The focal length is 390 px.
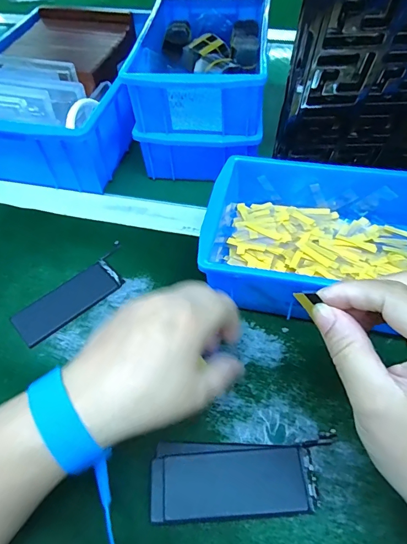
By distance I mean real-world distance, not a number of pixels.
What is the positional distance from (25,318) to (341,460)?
271mm

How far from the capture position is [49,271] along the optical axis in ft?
1.206

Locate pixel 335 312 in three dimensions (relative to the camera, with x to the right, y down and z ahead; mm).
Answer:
(68, 21, 200)

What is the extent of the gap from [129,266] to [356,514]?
0.857 ft

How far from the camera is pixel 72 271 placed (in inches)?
14.46

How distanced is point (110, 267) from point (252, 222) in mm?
140

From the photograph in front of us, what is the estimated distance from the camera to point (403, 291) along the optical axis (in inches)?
6.92

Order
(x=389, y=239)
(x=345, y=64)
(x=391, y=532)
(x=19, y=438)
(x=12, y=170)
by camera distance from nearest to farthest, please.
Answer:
(x=19, y=438) < (x=391, y=532) < (x=345, y=64) < (x=389, y=239) < (x=12, y=170)

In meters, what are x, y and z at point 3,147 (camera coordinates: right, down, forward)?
(-0.213, -0.132, 0.411)

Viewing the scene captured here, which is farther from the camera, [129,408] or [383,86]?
[383,86]

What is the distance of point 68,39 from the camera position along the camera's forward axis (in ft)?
1.957

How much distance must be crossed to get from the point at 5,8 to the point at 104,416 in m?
0.994

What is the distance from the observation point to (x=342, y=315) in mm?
198

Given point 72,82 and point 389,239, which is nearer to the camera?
point 389,239

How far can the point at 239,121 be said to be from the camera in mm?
372

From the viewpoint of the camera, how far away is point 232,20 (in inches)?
18.35

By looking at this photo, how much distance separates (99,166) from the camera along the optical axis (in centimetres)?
41.5

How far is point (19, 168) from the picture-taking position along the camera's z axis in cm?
43.9

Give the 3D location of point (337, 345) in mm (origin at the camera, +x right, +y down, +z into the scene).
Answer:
(66, 36, 192)

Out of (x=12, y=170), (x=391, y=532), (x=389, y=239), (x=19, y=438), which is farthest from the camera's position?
(x=12, y=170)

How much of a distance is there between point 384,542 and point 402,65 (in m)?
0.316

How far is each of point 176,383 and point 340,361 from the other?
0.086 metres

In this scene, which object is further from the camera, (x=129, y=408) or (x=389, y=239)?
(x=389, y=239)
